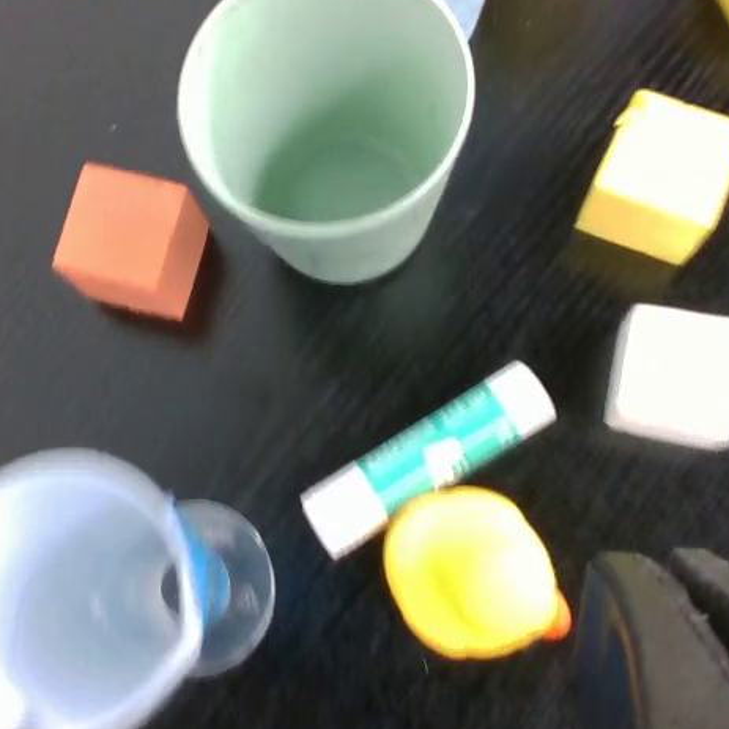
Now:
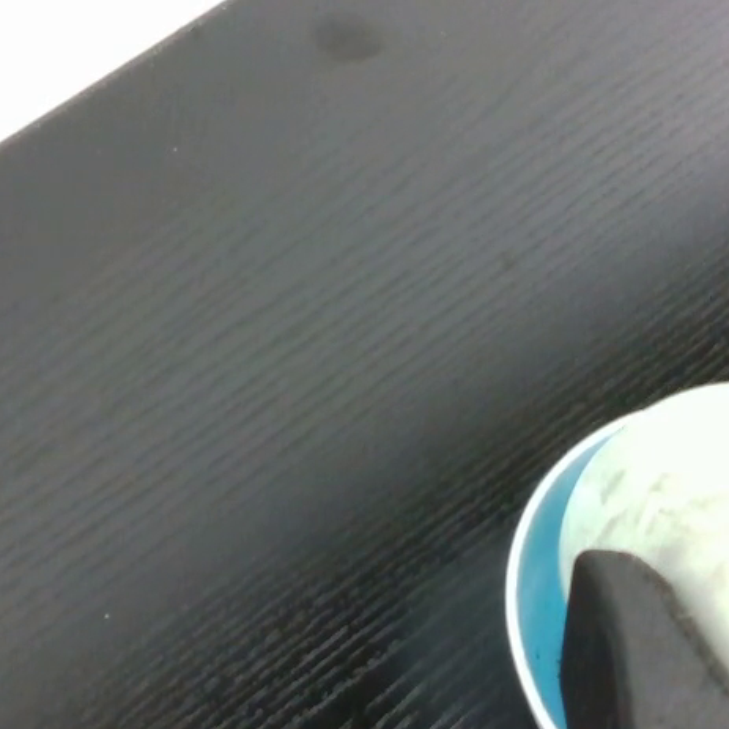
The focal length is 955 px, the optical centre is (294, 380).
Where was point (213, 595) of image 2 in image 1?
[120, 89]
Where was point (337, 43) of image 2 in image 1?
out of view
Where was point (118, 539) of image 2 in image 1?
[49, 77]
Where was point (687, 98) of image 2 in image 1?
out of view
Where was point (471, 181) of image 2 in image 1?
out of view
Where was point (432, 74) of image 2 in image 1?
out of view
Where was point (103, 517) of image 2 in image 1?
[35, 67]
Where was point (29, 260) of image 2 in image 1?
out of view
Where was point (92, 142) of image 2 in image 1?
out of view
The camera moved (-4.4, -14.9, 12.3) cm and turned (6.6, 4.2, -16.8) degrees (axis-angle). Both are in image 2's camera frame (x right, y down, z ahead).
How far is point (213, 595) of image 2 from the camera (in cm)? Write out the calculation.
In image 1: (120, 89)
Lens distortion: small
Without the rotation = (120, 89) rotated by (-6.6, -4.2, 16.8) degrees = (129, 155)
Parallax in y = 155 − 595 = -440 px
Pixels from centre = 155 − 380 = -225 px
Depth = (focal length × move down − pixels from centre × move ahead) ÷ parallax = (955 × (-14.9) − (-225) × 12.3) ÷ (-440) = (-14229.5 − (-2767.5)) ÷ (-440) = -11462 ÷ (-440) = 26.1 cm
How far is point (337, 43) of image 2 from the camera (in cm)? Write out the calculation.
In image 1: out of view, so can't triangulate
Depth by eye ≈ 33.5 cm
